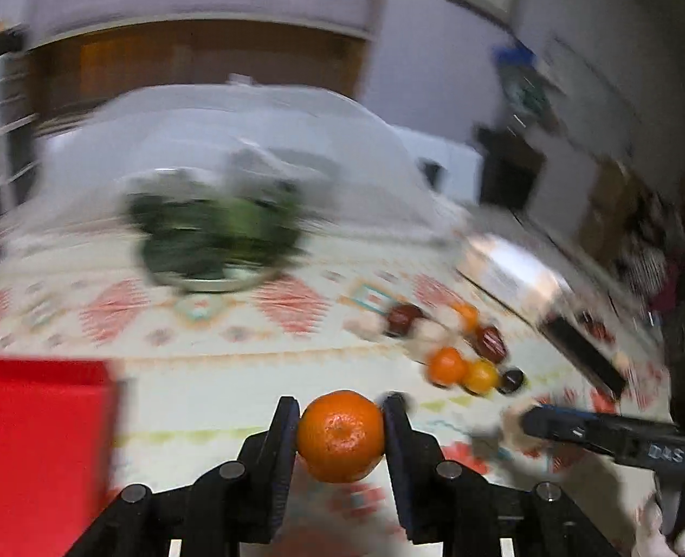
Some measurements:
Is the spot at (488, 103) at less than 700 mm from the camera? No.
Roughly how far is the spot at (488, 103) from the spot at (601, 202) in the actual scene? 1395 mm.
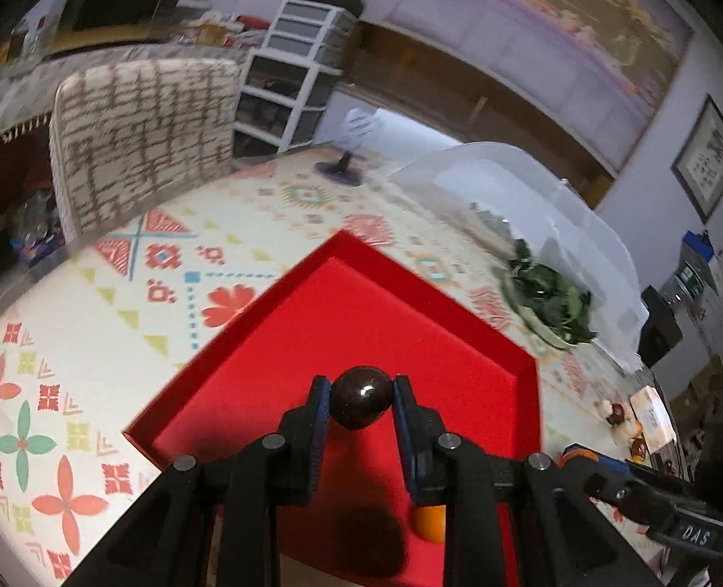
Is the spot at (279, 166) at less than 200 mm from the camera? No.
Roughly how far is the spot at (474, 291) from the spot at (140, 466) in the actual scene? 379 mm.
